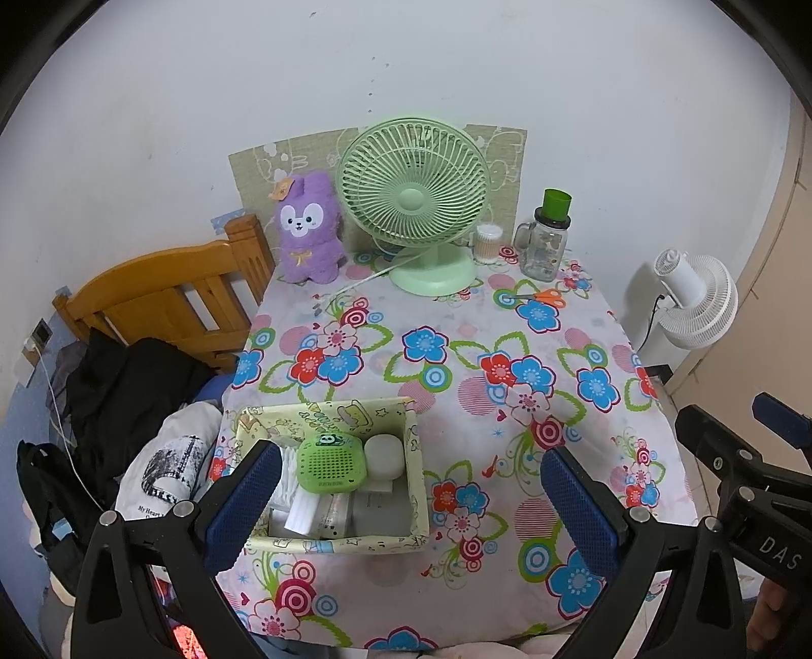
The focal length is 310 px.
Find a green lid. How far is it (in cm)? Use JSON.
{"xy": [555, 205], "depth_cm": 46.6}
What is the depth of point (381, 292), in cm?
58.3
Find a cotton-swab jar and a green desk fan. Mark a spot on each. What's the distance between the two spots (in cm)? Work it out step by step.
Cotton-swab jar: pixel (488, 244), depth ~ 59.5 cm
Green desk fan: pixel (413, 203), depth ~ 38.5 cm
Difference across the image ~ 15.7 cm
Depth difference = 59.5 - 38.5 = 21.0 cm
Distance = sqrt(difference across the image**2 + depth difference**2) = sqrt(15.7**2 + 21.0**2) = 26.2 cm
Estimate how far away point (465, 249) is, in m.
0.658
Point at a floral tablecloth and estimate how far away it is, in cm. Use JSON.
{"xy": [457, 355], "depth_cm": 47.7}
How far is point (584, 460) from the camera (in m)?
0.355
